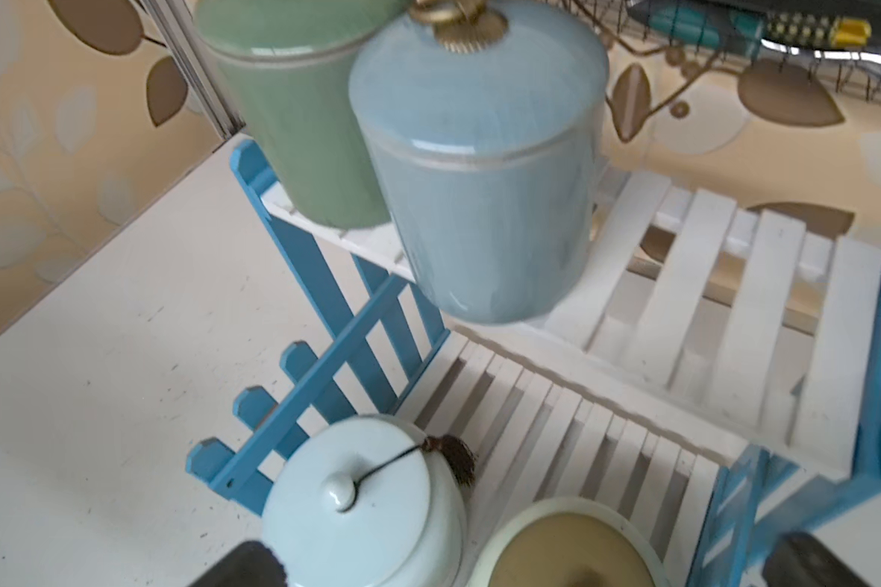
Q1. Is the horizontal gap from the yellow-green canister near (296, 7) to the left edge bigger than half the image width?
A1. no

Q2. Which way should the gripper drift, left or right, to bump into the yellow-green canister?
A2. left

